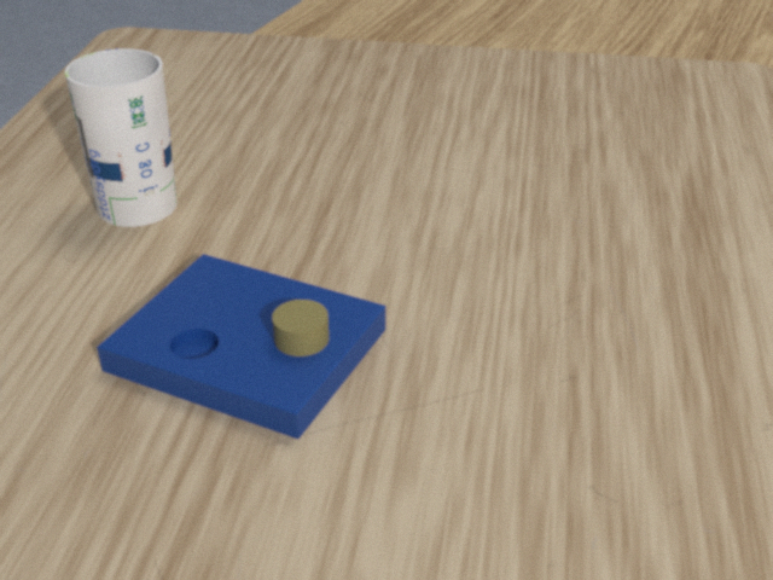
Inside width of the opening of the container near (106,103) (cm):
4
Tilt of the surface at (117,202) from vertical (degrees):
2
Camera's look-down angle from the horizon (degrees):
35
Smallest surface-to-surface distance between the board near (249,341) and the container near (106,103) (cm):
5
